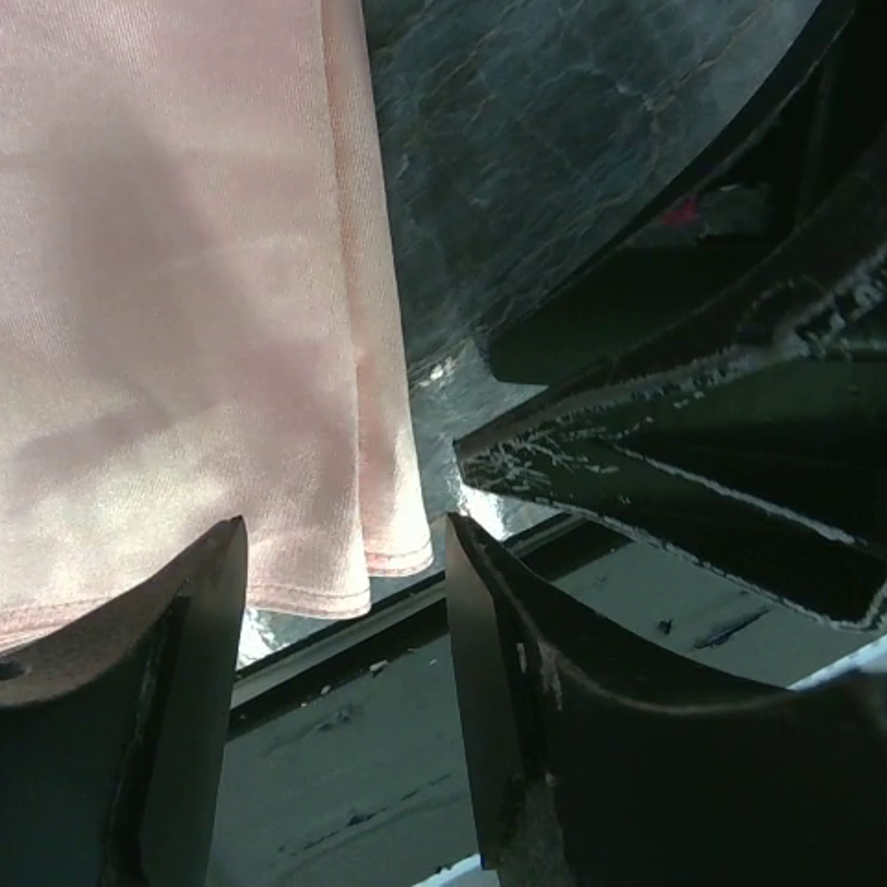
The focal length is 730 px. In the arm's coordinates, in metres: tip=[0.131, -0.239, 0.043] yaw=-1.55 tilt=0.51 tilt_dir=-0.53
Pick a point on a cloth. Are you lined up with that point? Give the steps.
Cloth: pixel (76, 309)
Spot straight below the gripper: (308, 467)
Gap right in the image ≈ -0.047 m
Gap up in the image ≈ 0.042 m
Image right, in the arm's axes = (cos(yaw), sin(yaw)) = (cos(-1.55), sin(-1.55)) = (0.021, -1.000)
Image up, in the arm's axes = (-sin(yaw), cos(yaw)) = (1.000, 0.021)
Move = gap right × image right + gap up × image up = -0.047 × (0.021, -1.000) + 0.042 × (1.000, 0.021) = (0.041, 0.048) m
Goal = tip + move = (0.131, -0.239) + (0.041, 0.048) = (0.172, -0.191) m
Length of the move = √(0.041² + 0.048²) = 0.063 m
Lined up (within 0.02 m)? 0.063 ≥ 0.02, so no
